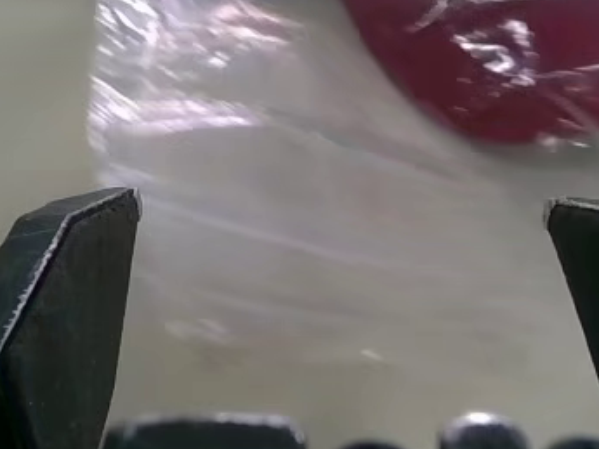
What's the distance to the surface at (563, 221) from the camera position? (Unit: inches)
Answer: Approximately 3.9in
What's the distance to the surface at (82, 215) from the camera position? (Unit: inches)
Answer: Approximately 3.1in
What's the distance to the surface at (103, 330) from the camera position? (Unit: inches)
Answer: Approximately 3.3in
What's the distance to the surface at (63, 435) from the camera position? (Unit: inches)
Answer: Approximately 2.7in
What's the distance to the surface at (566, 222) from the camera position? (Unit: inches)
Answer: Approximately 3.9in
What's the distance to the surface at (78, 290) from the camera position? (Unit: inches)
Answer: Approximately 2.9in
